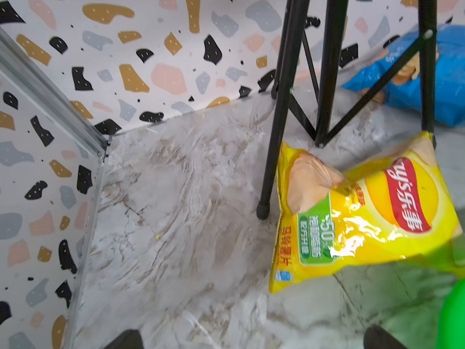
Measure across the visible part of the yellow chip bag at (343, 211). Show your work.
Real span ~ 16.3 cm
Opposite edges: (280, 217), (452, 203)
Apparent span = sqrt((452 - 280)**2 + (217 - 203)**2) = 173 px
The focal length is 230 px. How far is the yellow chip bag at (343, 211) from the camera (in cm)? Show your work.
Distance from the camera = focal length * real span / apparent span = 230 * 16.3 / 173 = 21.7 cm
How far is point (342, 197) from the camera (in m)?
0.206
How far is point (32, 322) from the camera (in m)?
0.325
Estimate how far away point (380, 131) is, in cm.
34.3
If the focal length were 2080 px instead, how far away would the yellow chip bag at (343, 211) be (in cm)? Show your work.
Distance from the camera = focal length * real span / apparent span = 2080 * 16.3 / 173 = 196.0 cm
